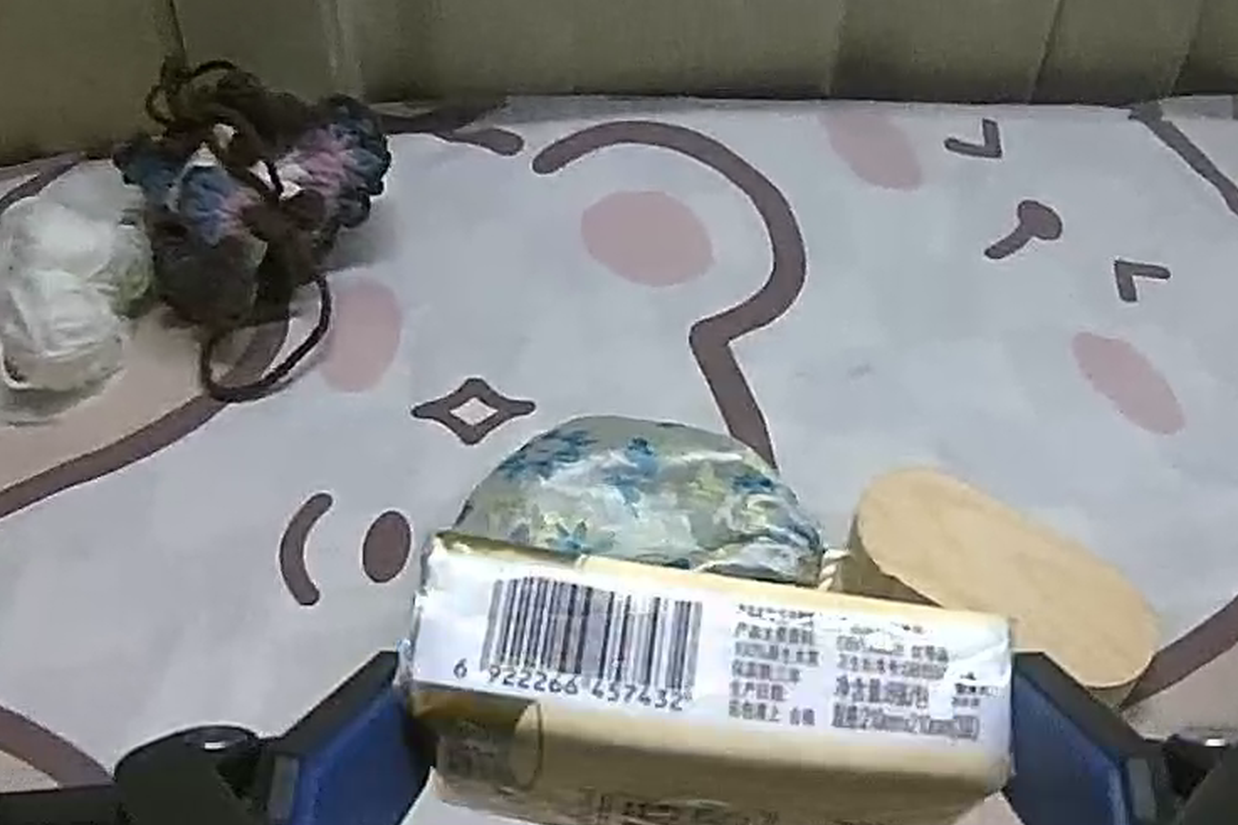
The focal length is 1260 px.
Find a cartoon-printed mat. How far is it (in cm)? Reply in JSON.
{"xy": [886, 304], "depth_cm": 43.1}
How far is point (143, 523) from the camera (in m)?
0.349
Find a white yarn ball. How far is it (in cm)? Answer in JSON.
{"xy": [54, 288], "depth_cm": 35.8}
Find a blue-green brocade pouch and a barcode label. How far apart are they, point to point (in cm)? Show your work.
Blue-green brocade pouch: pixel (642, 506), depth: about 33.1 cm
Barcode label: pixel (701, 708), depth: about 13.8 cm
Offset in the image plane: about 1.9 cm
Depth offset = 33.1 - 13.8 = 19.3 cm
Distance = sqrt(offset in the image plane^2 + depth offset^2) = sqrt(1.9^2 + 19.3^2) = 19.4 cm
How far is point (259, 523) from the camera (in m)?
0.353
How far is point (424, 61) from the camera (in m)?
0.460
